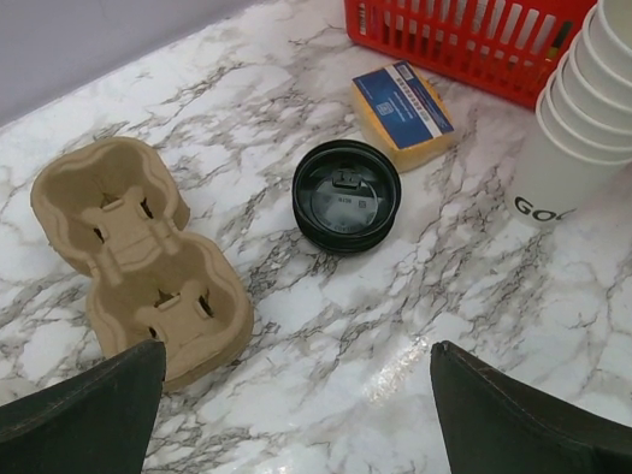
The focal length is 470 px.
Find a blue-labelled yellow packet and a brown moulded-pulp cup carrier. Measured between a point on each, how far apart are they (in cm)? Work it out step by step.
Blue-labelled yellow packet: at (403, 114), depth ≈ 45.1 cm
Brown moulded-pulp cup carrier: at (139, 259), depth ≈ 35.3 cm
Offset across the image ≈ 26.2 cm
Depth offset = 45.1 - 35.3 = 9.8 cm
Straight-line distance = √(offset across the image² + depth offset²) = √(26.2² + 9.8²) = 28.0 cm
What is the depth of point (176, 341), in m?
0.367
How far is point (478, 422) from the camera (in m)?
0.107
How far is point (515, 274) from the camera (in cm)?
42.1
